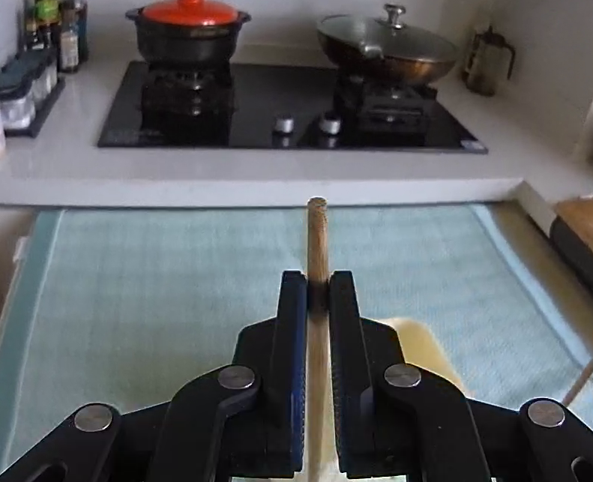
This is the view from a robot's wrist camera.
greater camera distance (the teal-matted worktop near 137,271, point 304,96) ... point 304,96
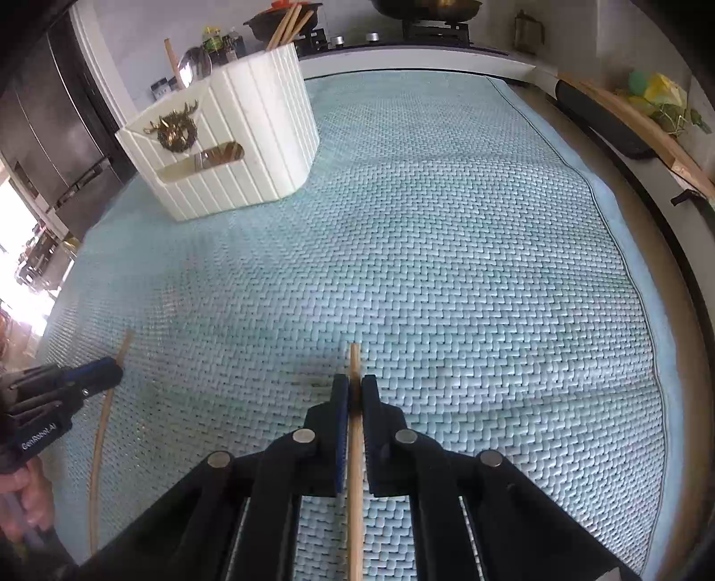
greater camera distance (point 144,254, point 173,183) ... point 144,254
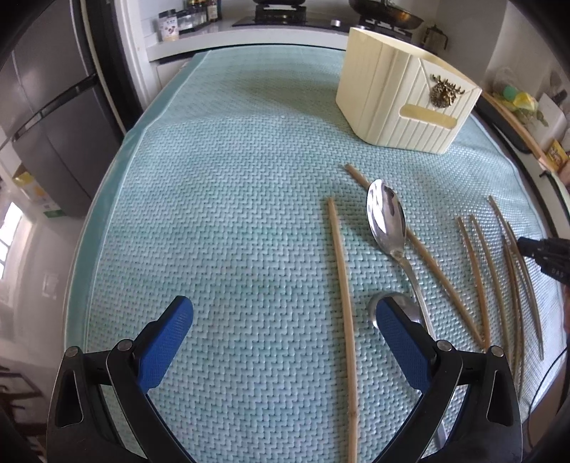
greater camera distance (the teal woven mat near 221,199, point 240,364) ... teal woven mat near 221,199
